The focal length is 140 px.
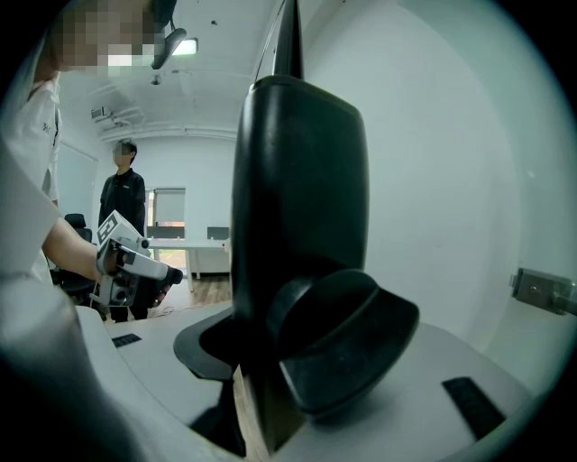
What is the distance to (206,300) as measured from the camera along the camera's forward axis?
5.790 feet

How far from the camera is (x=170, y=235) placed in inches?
87.63

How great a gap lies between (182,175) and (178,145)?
27.47 inches

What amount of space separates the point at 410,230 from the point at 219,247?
7.771 feet

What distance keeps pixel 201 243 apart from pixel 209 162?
1646 mm

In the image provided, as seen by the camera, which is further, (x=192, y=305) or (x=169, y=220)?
(x=169, y=220)

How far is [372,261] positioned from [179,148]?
140.90 inches

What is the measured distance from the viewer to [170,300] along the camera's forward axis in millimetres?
1554

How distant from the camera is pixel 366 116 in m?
0.44

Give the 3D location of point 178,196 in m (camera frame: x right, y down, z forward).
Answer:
(-2.206, -0.728, 2.302)

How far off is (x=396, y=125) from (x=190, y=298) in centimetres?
273.9

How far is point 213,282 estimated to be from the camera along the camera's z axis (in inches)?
92.50

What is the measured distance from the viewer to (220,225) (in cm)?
261.9

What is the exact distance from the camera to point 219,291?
6.890 feet

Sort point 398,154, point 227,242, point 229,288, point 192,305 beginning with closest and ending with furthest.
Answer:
point 398,154
point 227,242
point 192,305
point 229,288

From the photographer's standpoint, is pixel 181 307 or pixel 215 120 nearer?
pixel 181 307

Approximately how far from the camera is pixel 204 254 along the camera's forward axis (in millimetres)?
2523

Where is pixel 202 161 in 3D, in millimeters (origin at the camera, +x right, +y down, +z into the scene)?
(-1749, -1461, 2357)

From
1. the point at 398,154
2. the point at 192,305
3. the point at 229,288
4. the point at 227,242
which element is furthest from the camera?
the point at 229,288

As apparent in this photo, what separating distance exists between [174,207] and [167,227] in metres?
0.45

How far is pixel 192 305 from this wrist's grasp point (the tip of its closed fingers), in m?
2.22

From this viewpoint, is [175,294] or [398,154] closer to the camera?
[398,154]

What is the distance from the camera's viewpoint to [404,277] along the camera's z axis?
1.203ft

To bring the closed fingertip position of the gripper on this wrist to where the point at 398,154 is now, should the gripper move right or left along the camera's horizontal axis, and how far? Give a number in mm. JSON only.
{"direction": "right", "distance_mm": 398}

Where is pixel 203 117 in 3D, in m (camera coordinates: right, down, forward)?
(-1.838, -2.500, 2.177)

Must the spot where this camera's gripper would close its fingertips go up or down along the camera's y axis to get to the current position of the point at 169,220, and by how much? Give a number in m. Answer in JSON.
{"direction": "up", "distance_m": 0.286}

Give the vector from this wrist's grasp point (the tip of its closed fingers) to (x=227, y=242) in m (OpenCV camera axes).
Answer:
(-0.509, 0.036, 1.014)
